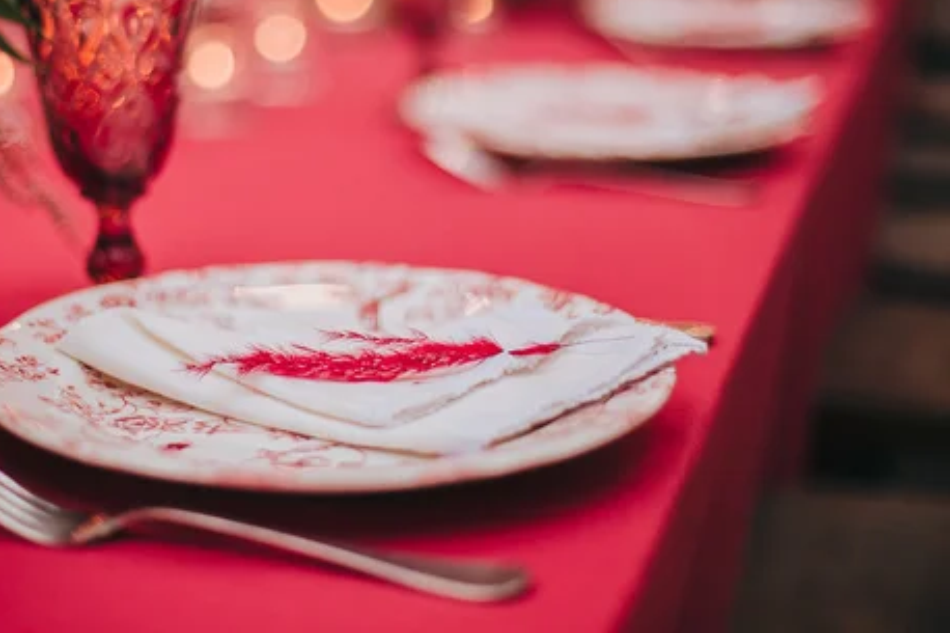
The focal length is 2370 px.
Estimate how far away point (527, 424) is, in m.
0.819
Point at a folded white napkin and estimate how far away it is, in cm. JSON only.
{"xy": [388, 403], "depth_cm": 83.6}
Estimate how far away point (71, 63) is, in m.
1.022
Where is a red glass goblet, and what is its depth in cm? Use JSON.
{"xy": [113, 75], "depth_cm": 102.6}
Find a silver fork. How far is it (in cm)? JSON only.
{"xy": [117, 526], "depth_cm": 78.4}
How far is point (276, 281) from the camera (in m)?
1.018
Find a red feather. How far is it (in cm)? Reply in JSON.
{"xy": [370, 364], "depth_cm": 88.8}
